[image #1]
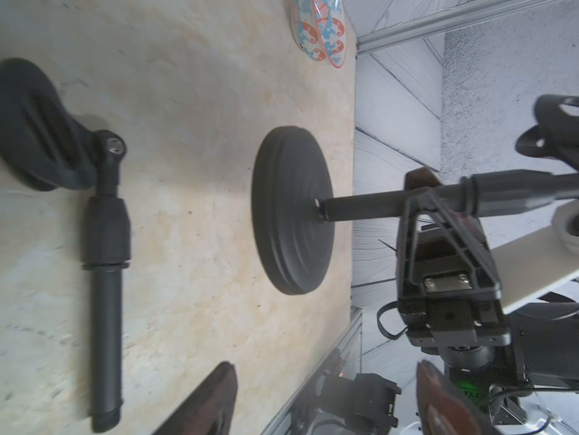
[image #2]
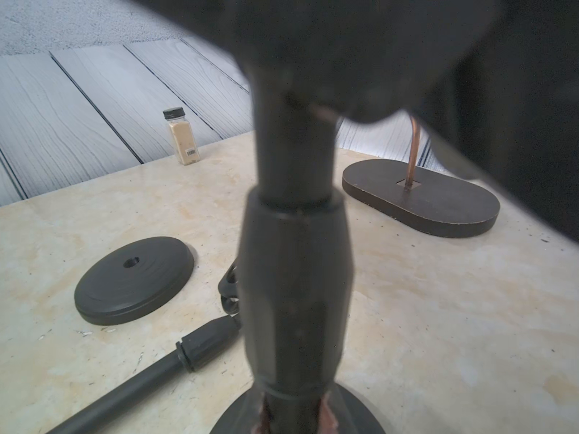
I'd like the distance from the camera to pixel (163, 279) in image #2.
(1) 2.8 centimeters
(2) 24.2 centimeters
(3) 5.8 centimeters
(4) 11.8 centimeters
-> (2)
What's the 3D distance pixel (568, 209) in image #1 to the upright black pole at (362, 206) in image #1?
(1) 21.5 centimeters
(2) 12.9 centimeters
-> (2)
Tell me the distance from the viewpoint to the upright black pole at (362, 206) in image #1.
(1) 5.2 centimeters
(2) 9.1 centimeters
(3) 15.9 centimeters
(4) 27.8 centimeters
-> (3)
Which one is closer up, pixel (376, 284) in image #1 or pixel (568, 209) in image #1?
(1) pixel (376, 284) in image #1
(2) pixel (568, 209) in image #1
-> (2)
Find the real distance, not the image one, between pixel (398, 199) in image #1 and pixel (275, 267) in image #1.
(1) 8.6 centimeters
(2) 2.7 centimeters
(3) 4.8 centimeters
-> (1)
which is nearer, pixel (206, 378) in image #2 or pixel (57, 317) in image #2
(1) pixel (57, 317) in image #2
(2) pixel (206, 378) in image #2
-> (2)
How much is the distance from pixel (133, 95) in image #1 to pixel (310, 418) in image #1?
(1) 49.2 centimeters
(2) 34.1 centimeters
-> (1)
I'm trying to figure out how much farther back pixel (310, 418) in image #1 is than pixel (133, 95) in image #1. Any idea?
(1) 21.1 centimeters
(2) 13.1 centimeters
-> (1)
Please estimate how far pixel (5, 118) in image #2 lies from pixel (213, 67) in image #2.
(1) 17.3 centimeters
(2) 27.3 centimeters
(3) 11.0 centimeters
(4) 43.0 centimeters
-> (4)
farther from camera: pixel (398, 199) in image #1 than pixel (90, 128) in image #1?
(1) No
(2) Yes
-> (1)
